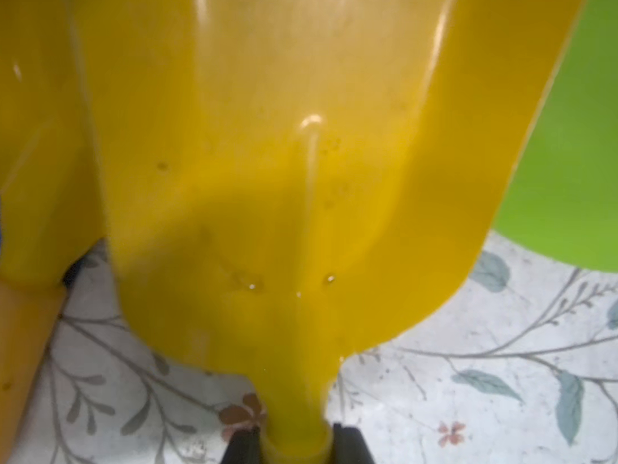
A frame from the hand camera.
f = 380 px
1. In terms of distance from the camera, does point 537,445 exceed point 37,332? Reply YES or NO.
YES.
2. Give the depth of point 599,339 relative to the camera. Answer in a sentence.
Point 599,339 sits 13.1 cm from the camera.
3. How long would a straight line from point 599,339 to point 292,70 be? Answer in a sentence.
Measured in 3D, the distance from point 599,339 to point 292,70 is 13.1 cm.
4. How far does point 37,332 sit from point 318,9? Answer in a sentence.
The straight-line distance between point 318,9 and point 37,332 is 8.6 cm.
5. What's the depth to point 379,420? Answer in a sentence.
The camera sees point 379,420 at a depth of 11.9 cm.
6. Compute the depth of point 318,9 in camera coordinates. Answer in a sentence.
The camera sees point 318,9 at a depth of 6.9 cm.
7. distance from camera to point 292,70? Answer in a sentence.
In camera coordinates, point 292,70 has a depth of 7.1 cm.
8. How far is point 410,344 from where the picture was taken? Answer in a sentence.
The depth of point 410,344 is 11.5 cm.
